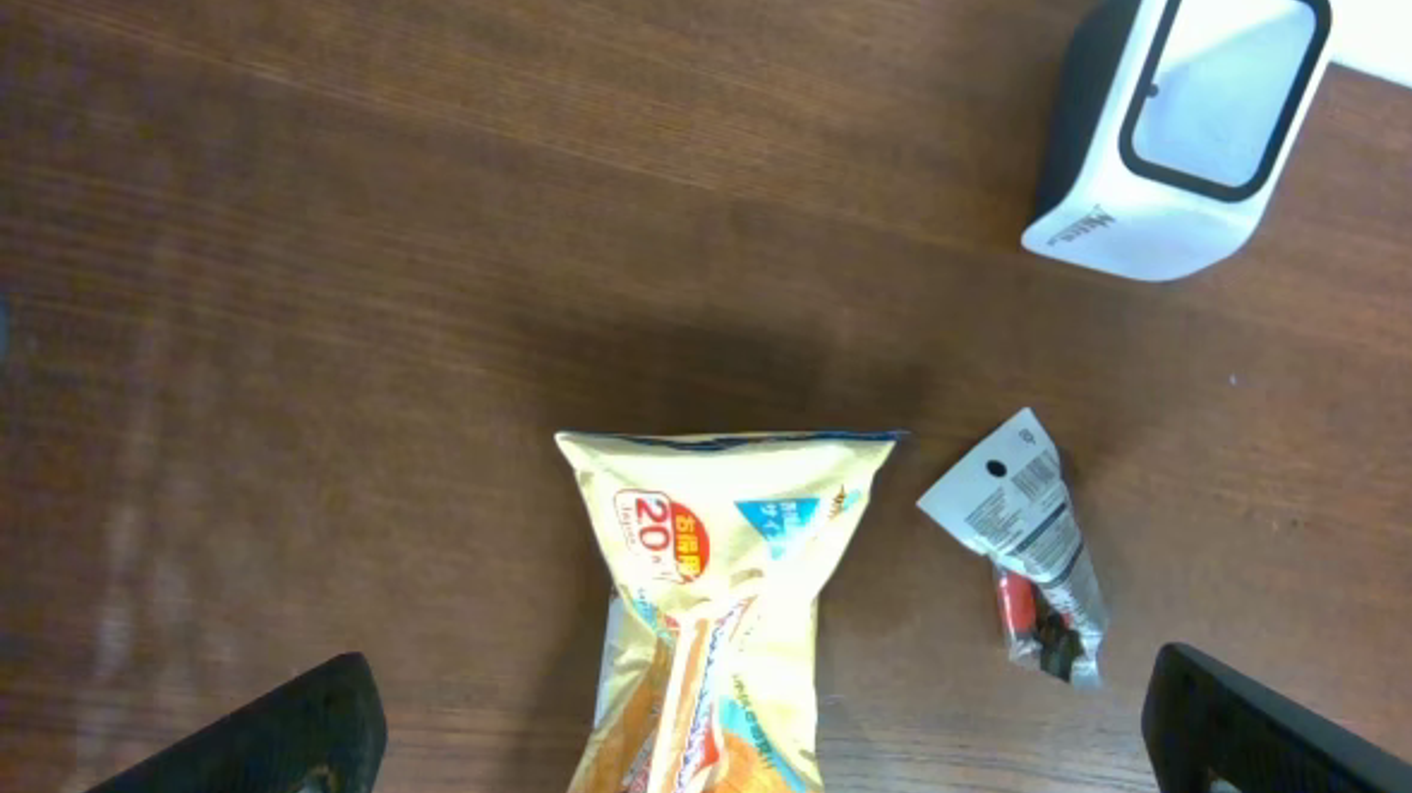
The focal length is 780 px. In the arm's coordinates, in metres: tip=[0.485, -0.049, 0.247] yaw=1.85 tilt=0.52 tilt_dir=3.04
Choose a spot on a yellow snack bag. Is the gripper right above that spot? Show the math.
Yellow snack bag: at (727, 511)
Going straight down, the gripper lands at: (658, 526)
Error right in the image ≈ 0.026 m
Error up in the image ≈ 0.005 m
Image right, in the arm's axes = (cos(yaw), sin(yaw)) = (cos(1.85), sin(1.85)) = (-0.276, 0.961)
Image up, in the arm's axes = (-sin(yaw), cos(yaw)) = (-0.961, -0.276)
Move = error right × image right + error up × image up = 0.026 × (-0.276, 0.961) + 0.005 × (-0.961, -0.276) = (-0.012, 0.024) m
Target = tip + move = (0.485, -0.049) + (-0.012, 0.024) = (0.473, -0.025) m
Distance to move = √((-0.012)² + 0.024²) = 0.027 m
Lined up (within 0.02 m)? 0.027 ≥ 0.02, so no
